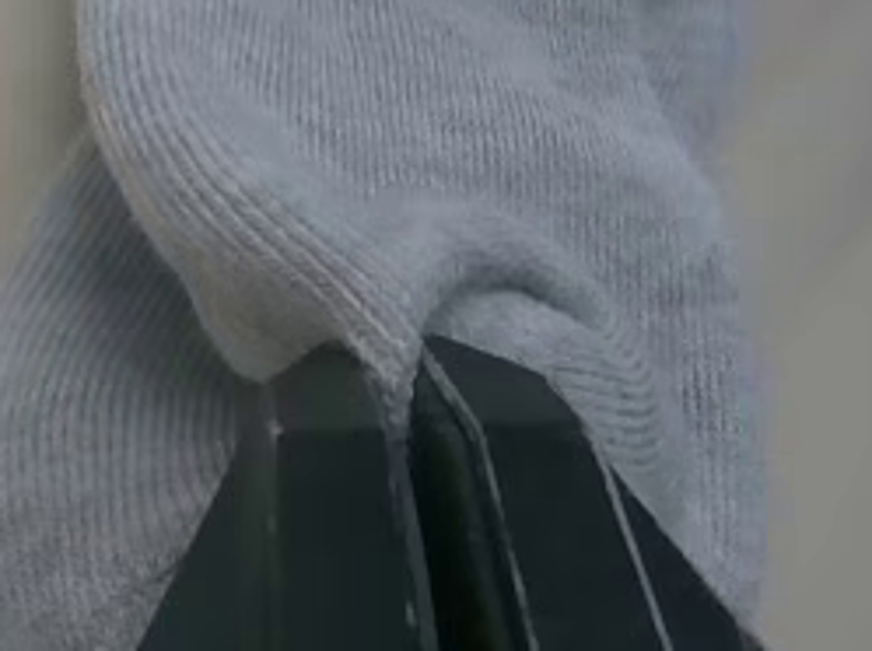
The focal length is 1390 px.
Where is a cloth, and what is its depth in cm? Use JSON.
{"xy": [411, 19], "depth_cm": 16.6}
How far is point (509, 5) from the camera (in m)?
0.182
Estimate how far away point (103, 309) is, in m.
0.128
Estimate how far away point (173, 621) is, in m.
0.070
